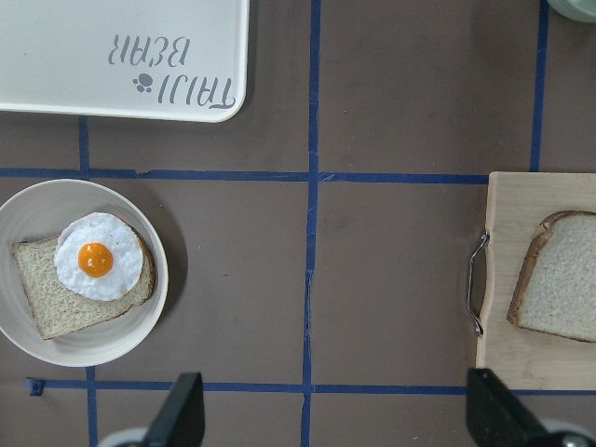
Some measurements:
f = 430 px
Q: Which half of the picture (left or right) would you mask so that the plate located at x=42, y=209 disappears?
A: Left
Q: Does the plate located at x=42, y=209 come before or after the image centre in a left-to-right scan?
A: Before
